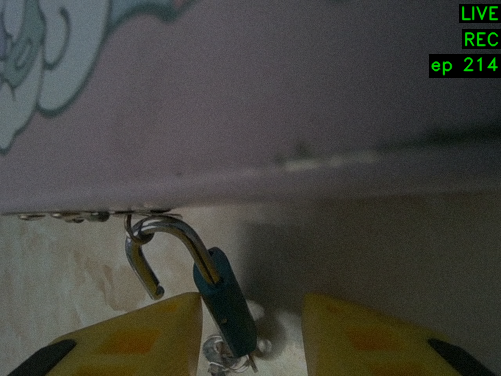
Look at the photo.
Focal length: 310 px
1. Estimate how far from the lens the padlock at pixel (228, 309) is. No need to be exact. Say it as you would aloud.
nine centimetres
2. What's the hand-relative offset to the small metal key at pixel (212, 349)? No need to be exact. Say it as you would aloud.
one centimetre left, then three centimetres down, then one centimetre forward
